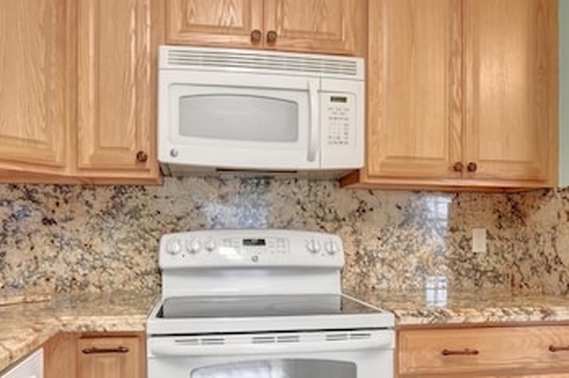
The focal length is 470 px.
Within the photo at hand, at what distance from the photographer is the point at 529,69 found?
2037 mm

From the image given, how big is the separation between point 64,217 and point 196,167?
67cm

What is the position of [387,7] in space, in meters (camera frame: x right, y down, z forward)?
(0.40, -0.71, 1.93)

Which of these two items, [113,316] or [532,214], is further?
[532,214]

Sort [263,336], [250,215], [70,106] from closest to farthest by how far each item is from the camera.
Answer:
[263,336] → [70,106] → [250,215]

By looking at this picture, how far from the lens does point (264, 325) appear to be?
4.67 feet

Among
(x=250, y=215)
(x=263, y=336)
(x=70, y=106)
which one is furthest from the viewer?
(x=250, y=215)

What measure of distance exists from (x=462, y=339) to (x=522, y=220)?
0.93 metres

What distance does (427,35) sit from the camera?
1.96 m

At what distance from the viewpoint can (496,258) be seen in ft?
7.51

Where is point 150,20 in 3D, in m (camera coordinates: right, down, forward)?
(-0.49, -0.61, 1.78)

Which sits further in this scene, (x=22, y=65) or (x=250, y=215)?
(x=250, y=215)

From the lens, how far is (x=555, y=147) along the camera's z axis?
203cm

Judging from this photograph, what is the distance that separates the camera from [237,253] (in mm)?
1921

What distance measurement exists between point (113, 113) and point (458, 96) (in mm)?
1360

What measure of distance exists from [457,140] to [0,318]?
68.7 inches

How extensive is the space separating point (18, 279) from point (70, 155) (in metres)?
0.63

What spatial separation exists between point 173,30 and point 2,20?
0.55m

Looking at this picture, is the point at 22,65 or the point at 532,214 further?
the point at 532,214

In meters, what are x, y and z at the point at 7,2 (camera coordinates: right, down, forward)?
(-0.90, -0.60, 1.56)

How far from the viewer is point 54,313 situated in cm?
145

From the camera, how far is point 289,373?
4.78 feet

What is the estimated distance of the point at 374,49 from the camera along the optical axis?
1.90 m
